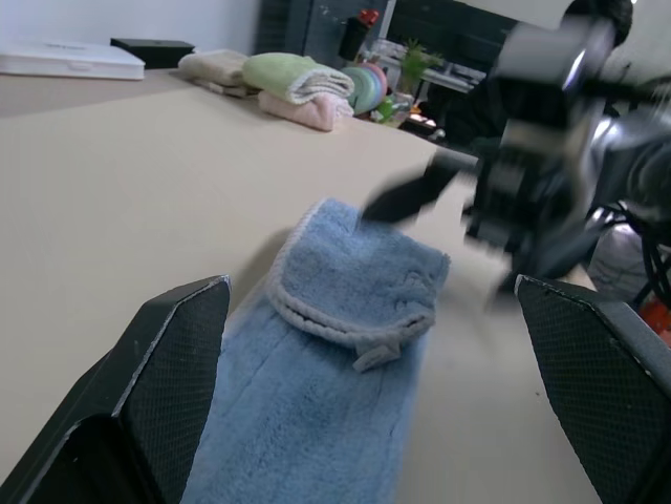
how far behind pixel x=170, y=326, depth-wise, is pixel x=557, y=173? Answer in metres. A rough figure will do. Just the number.
0.14

Next, the distance between pixel x=170, y=326 and pixel x=417, y=435. Answer in metres. A rough figure will do. Just the number.
0.17

camera to pixel x=466, y=332 distance pls
Answer in metres. A rough figure will do. Just the number.
0.30

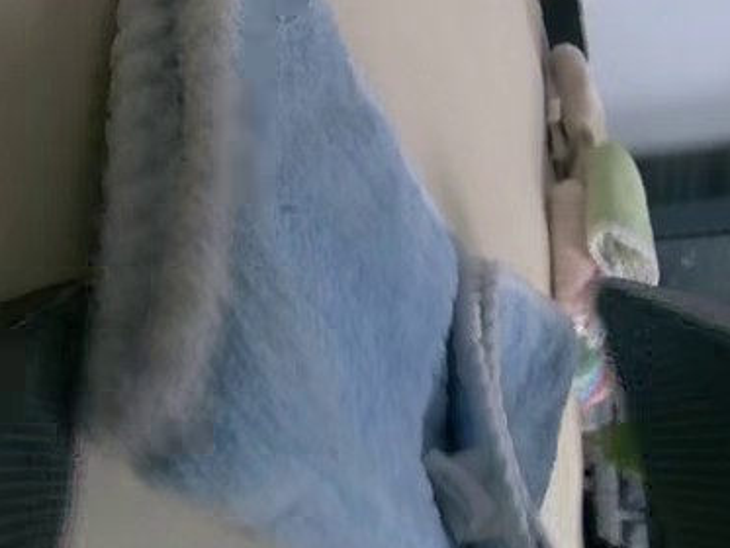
how far behind pixel x=492, y=476, depth-wise, is pixel x=550, y=339? Answer in metres. A rough figure will do. Just the number.
0.09

Next, the distance between pixel x=128, y=51 and pixel x=492, y=476. Answer in metres. A rough figure will do. Just the number.
0.14

camera to pixel x=349, y=139 distance pls
Answer in metres. A rough figure will do. Just the number.
0.14

